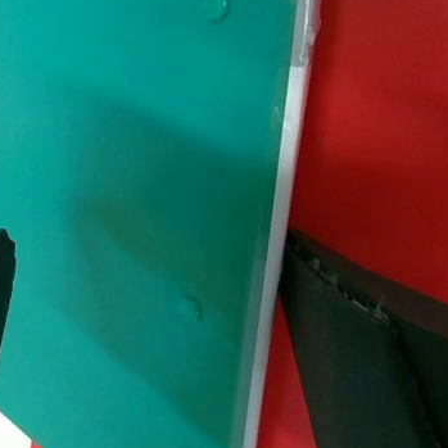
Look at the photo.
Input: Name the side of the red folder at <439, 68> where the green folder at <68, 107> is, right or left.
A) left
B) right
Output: A
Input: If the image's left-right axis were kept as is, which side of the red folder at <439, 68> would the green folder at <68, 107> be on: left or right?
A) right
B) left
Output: B
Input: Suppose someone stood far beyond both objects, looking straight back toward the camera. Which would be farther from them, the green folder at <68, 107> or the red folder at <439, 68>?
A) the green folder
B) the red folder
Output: B
